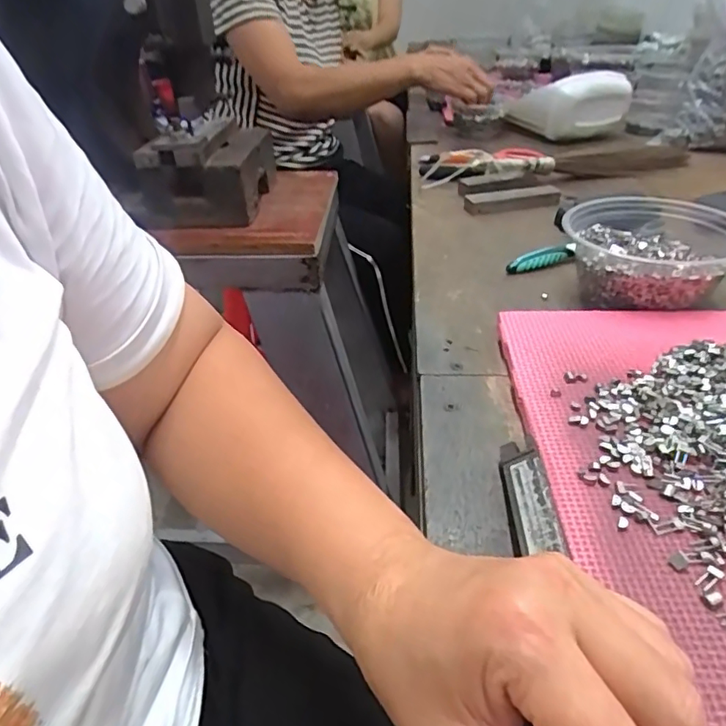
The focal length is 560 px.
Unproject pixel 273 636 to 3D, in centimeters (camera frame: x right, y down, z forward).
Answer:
(-5.5, 16.7, 34.1)

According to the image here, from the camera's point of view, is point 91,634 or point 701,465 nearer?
point 91,634

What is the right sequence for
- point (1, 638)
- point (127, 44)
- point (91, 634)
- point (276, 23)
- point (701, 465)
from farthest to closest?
point (276, 23) → point (127, 44) → point (701, 465) → point (91, 634) → point (1, 638)

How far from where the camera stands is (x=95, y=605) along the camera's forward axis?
0.19 metres

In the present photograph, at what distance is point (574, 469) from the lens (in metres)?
0.29

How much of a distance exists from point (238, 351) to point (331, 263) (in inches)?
26.81

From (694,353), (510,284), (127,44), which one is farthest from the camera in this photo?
(127,44)

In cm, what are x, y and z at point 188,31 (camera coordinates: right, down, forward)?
(-20.4, -38.8, 65.4)

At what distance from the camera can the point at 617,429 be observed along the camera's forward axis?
12.06 inches

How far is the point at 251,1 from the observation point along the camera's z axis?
91.2 cm

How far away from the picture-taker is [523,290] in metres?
0.48

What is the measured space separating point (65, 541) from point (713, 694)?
22.9cm

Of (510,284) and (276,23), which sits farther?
(276,23)

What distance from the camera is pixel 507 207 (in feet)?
2.08

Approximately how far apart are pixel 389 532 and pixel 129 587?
3.92 inches

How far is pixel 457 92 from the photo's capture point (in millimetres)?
938

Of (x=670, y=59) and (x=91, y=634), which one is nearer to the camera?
(x=91, y=634)

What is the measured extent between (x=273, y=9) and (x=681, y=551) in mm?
1000

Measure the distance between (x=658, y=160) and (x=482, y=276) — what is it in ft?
1.41

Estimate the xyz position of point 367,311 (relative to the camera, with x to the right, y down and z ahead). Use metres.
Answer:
(0.009, -0.098, 1.058)

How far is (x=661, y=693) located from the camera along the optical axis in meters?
0.15

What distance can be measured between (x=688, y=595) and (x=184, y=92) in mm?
715

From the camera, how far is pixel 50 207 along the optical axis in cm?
21.7
